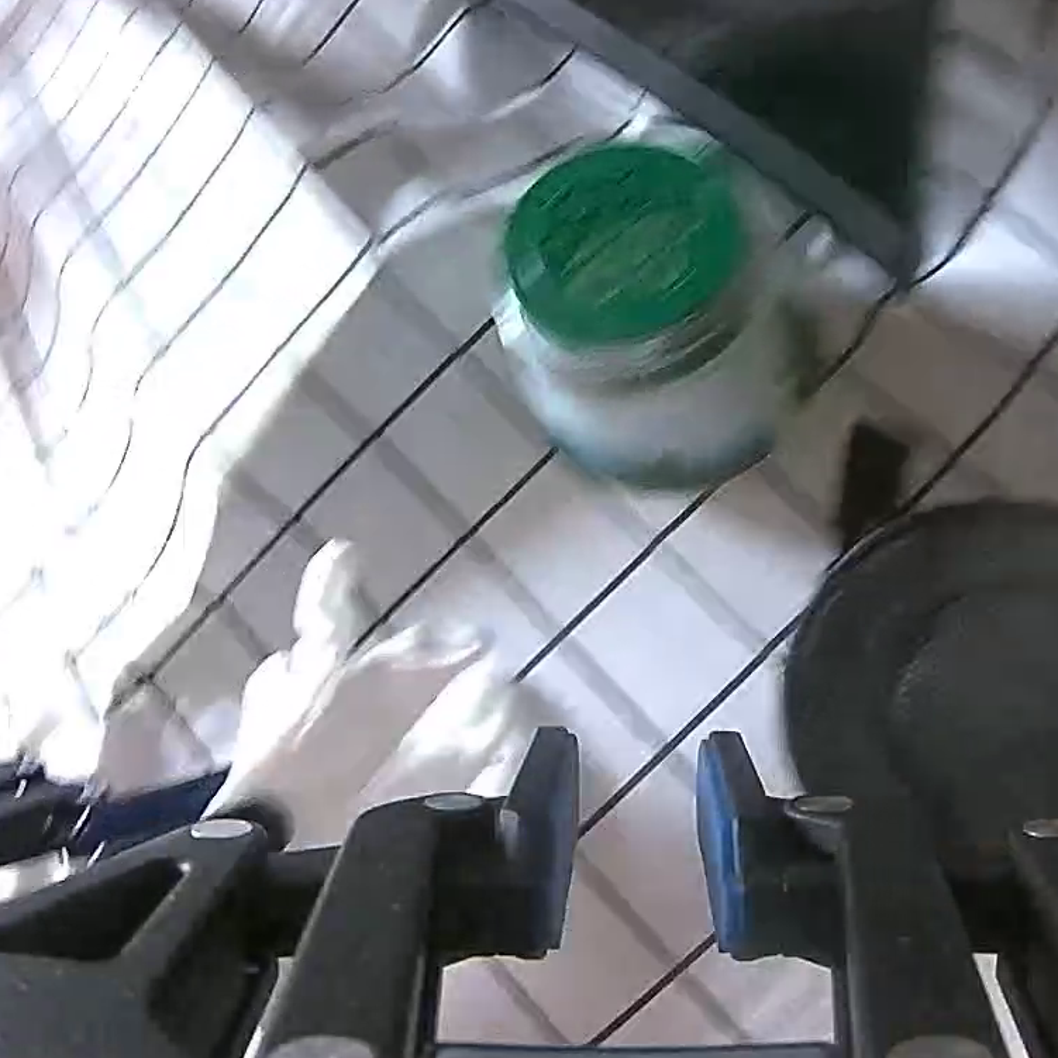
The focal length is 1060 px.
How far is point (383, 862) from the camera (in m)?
0.080
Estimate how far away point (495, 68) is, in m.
0.385
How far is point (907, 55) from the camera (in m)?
0.166
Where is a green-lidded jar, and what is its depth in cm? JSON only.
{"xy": [644, 316], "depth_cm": 24.5}
